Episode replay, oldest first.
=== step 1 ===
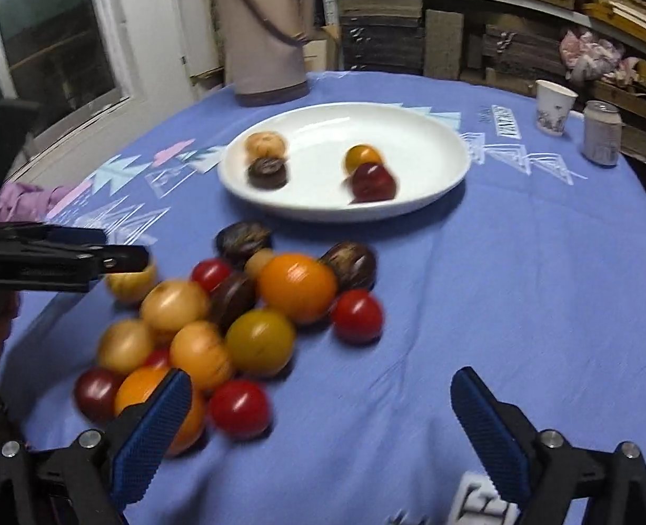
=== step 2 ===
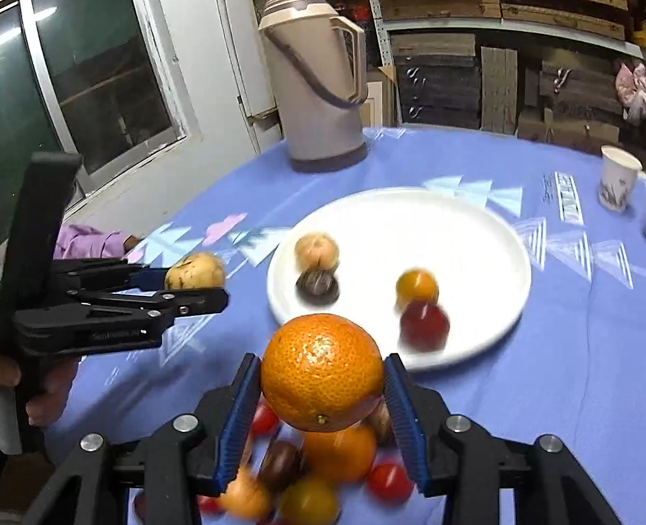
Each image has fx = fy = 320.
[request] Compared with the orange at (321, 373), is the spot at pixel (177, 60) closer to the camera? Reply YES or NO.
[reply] NO
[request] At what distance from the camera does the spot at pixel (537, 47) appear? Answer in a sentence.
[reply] The image puts the spot at pixel (537, 47) at a depth of 87.8 centimeters.
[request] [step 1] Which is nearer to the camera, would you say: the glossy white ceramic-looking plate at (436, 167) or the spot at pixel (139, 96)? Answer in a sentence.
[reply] The nearer to the camera, of the glossy white ceramic-looking plate at (436, 167) and the spot at pixel (139, 96), is the glossy white ceramic-looking plate at (436, 167).
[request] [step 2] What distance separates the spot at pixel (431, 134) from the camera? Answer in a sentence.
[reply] The depth of the spot at pixel (431, 134) is 64.3 centimeters.
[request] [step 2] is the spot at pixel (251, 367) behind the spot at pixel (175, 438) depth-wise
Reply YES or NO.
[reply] YES
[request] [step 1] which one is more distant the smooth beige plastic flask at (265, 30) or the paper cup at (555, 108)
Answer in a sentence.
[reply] Of the smooth beige plastic flask at (265, 30) and the paper cup at (555, 108), the one with the larger depth is the smooth beige plastic flask.
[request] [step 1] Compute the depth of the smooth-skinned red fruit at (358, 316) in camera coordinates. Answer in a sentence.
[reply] The range from the camera to the smooth-skinned red fruit at (358, 316) is 17.6 centimeters.
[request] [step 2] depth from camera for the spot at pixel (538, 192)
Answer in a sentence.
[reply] The camera is separated from the spot at pixel (538, 192) by 40.9 centimeters.
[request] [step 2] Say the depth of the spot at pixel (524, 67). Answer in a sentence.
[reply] Along the camera's viewing axis, the spot at pixel (524, 67) is 103.8 centimeters out.
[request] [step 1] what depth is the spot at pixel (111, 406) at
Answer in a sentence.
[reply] The spot at pixel (111, 406) lies at roughly 13.5 centimeters from the camera.
